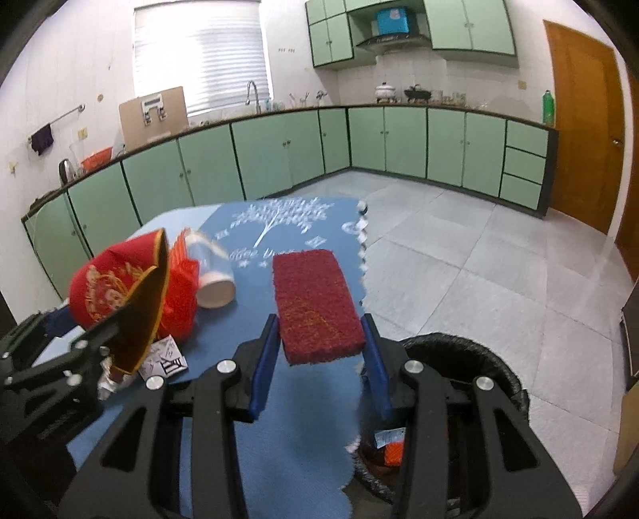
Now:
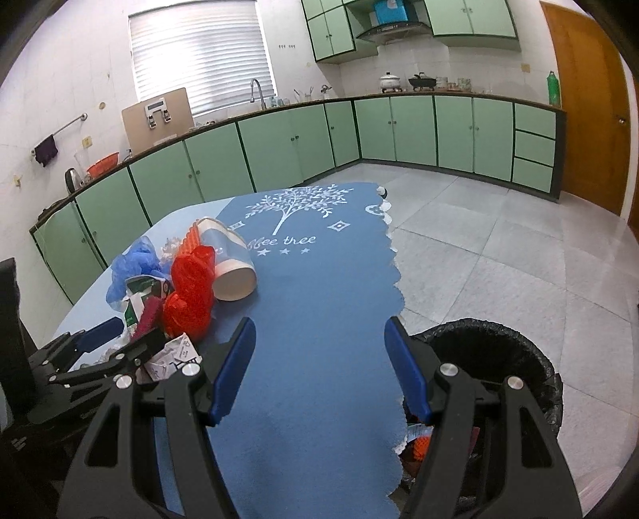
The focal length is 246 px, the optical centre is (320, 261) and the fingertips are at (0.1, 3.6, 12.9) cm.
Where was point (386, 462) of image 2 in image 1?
[339, 459]
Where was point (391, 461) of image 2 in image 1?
[344, 458]
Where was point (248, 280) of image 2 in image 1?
[227, 290]
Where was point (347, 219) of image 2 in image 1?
[324, 235]
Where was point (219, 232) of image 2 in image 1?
[204, 245]
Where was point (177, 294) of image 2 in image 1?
[165, 301]
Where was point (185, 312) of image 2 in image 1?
[170, 317]
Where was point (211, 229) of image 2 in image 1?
[197, 242]
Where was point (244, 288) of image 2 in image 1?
[224, 298]
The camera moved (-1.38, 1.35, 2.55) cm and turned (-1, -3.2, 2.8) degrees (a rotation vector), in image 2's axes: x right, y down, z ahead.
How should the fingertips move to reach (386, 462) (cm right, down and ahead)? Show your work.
Same point in image 1: (339, 459)
Lens distortion: too large to triangulate
Depth ≈ 11.4 cm
Right of the camera ≈ 4.2 cm
Down from the camera ≈ 12.9 cm
From the fingertips = (right, down, depth) - fingertips = (4.2, 12.9, 11.4) - (0.1, 3.6, 12.9) = (4.1, 9.3, -1.5) cm
If I closed now, would that point be between the fingertips? no
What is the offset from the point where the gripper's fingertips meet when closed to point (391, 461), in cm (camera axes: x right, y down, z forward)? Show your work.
Same point in image 1: (344, 458)
Lens distortion: too large to triangulate
Depth ≈ 11.5 cm
Right of the camera ≈ 4.7 cm
Down from the camera ≈ 13.1 cm
From the fingertips = (right, down, depth) - fingertips = (4.7, 13.1, 11.5) - (0.1, 3.6, 12.9) = (4.6, 9.5, -1.4) cm
If I closed now, would that point be between the fingertips? no
